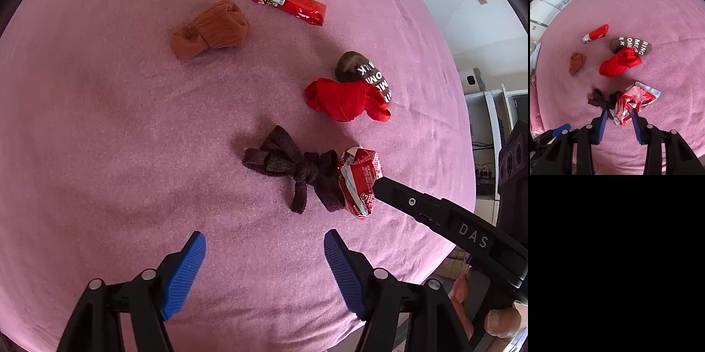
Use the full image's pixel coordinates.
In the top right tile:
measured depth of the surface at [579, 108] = 24.4 cm
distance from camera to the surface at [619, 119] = 13.6 cm
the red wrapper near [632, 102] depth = 14.3 cm
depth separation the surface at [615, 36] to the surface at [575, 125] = 5.1 cm
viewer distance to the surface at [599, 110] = 21.2 cm
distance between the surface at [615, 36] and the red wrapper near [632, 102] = 18.4 cm
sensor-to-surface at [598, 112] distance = 21.3 cm
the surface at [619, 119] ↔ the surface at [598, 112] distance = 9.5 cm
